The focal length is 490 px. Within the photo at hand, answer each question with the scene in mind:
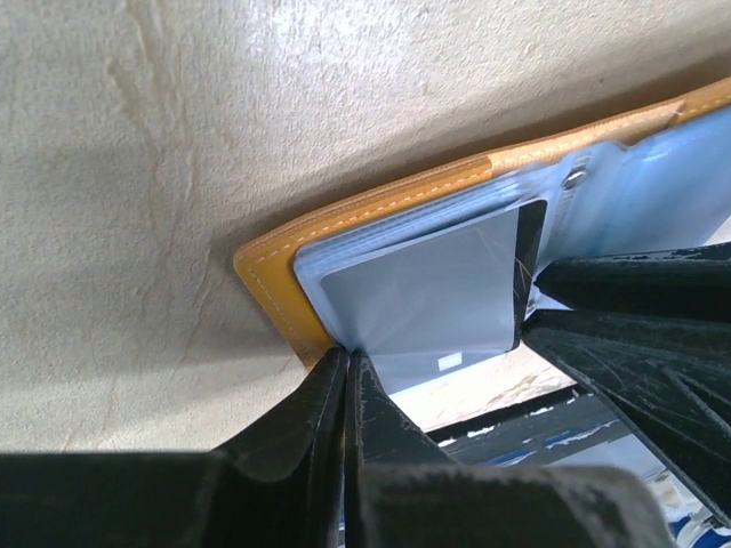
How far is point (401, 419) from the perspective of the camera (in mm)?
90

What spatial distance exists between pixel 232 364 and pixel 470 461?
0.694ft

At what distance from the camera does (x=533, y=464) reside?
361mm

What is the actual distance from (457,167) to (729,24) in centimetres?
8.0

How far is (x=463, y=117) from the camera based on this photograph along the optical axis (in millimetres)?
106

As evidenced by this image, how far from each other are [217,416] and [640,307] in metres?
0.133

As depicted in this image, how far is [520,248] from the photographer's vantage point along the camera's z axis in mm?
126

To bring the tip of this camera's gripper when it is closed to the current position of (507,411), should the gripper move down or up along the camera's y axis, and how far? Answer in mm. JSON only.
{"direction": "down", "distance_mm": 53}

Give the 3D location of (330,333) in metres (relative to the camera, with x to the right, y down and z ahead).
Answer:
(-0.009, 0.016, 0.130)

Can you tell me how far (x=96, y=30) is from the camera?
6.9 centimetres

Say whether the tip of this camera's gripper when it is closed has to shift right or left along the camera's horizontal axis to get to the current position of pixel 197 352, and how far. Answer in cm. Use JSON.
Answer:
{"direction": "left", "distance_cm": 3.9}

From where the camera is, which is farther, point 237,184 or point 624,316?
point 624,316

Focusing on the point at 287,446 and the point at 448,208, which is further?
the point at 448,208

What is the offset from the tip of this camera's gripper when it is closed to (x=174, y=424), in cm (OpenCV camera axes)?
(-5.4, 2.1, 0.3)

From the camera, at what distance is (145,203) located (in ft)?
0.302

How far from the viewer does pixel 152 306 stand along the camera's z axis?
0.112 m

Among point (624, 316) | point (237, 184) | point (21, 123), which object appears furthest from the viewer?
point (624, 316)

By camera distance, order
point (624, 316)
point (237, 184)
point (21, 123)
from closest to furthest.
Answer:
point (21, 123)
point (237, 184)
point (624, 316)

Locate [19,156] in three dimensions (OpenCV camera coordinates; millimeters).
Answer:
(-54, -18, 77)

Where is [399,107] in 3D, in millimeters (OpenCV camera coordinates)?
(7, -33, 98)

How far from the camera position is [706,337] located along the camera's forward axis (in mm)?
113

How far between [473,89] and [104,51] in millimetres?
68

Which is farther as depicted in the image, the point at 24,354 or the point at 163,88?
the point at 24,354

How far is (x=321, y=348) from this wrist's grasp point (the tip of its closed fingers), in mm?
17

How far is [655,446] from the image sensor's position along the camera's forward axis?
13.5 centimetres

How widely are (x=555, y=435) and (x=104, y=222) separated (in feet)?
1.093

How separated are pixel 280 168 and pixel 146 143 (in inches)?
0.97
